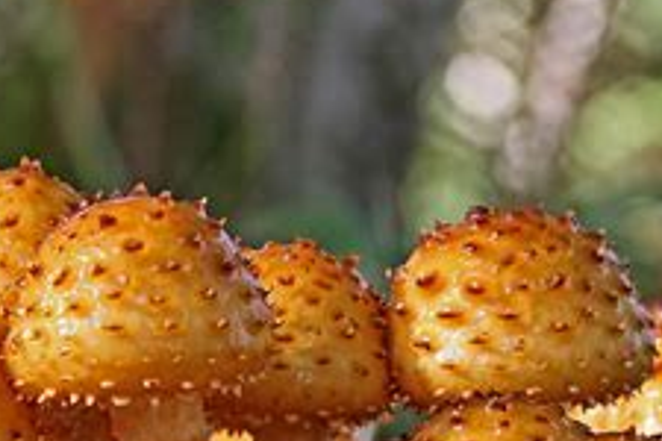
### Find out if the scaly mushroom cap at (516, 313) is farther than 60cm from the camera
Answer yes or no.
No.

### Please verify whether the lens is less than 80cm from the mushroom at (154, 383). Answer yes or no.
Yes.

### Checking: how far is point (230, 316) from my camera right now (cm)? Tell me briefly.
It's about 41.5cm away.

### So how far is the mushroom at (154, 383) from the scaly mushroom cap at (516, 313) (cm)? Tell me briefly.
About 6.3cm, straight-line.

